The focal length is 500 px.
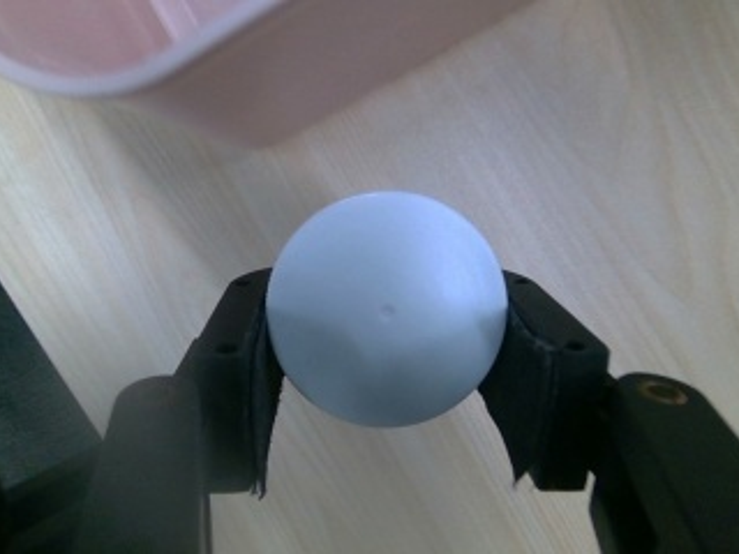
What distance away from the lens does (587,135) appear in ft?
0.644

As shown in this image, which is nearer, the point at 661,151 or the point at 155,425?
the point at 155,425

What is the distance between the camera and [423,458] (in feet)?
0.713

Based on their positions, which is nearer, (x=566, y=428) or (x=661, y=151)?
(x=566, y=428)

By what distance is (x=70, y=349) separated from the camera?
20.8 cm

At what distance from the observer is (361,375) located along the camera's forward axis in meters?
0.083

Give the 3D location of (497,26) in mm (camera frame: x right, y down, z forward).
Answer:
(47, -93, 190)

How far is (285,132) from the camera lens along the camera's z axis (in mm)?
185

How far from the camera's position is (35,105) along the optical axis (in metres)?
0.193

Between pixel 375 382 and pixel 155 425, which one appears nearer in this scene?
pixel 155 425

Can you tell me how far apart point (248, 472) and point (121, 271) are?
0.516 feet

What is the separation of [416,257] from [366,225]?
1.0cm

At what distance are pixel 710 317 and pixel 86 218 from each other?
0.837 ft

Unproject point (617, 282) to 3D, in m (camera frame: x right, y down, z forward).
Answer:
(0.098, 0.002, 0.206)

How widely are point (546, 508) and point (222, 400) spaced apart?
0.195 meters

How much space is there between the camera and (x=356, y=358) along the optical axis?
0.083 metres

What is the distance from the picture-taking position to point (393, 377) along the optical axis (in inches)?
3.27

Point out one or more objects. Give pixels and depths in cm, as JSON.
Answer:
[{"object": "pale blue-white ball", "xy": [386, 278], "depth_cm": 8.3}]
